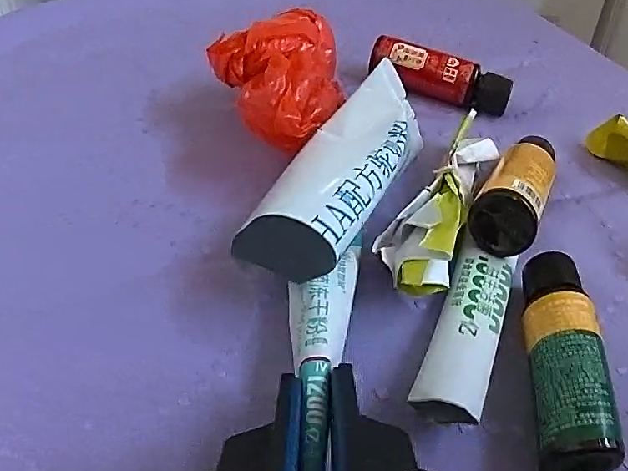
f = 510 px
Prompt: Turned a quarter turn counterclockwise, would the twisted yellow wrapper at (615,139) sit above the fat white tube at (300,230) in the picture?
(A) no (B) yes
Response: (B)

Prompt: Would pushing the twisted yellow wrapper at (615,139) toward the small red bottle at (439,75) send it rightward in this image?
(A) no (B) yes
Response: (A)

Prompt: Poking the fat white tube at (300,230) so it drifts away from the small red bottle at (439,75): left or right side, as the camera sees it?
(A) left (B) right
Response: (B)

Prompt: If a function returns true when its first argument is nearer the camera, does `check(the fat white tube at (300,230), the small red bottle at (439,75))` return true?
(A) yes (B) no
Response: (A)

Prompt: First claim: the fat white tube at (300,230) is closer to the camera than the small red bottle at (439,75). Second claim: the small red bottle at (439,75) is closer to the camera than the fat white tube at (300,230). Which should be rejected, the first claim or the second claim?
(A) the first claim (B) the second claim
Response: (B)

